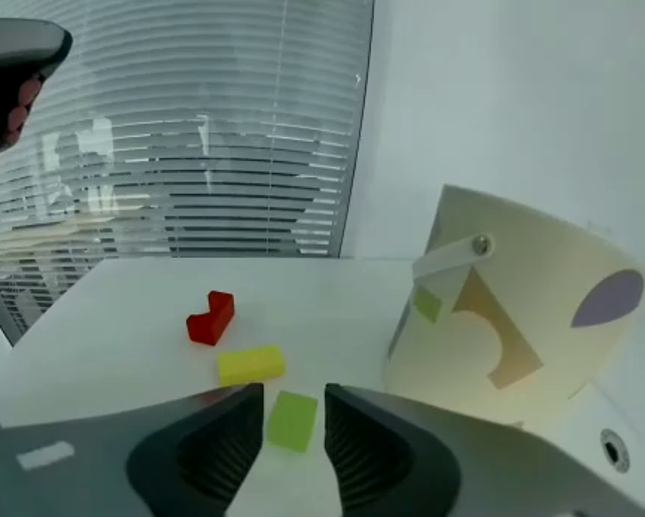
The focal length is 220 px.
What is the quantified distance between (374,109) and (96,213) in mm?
590

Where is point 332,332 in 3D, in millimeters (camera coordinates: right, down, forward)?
(14, 90, 265)

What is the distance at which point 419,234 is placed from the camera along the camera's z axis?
0.515 meters

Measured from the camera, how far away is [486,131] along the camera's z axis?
42.7 centimetres

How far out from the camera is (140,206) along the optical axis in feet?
1.163

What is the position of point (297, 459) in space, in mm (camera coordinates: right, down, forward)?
(-15, 149, 130)

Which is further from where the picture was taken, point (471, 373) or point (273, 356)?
point (273, 356)

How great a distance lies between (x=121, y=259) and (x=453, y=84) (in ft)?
2.508

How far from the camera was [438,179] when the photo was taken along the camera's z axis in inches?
18.35

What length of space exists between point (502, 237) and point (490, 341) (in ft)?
0.207

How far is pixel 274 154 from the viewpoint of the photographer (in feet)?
1.316

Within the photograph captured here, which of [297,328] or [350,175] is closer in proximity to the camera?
[297,328]

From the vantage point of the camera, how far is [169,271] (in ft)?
1.081

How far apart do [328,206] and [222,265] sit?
0.803ft

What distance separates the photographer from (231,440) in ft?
0.216

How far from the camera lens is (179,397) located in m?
0.153

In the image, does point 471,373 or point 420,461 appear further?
point 471,373

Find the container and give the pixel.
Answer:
[519,341]
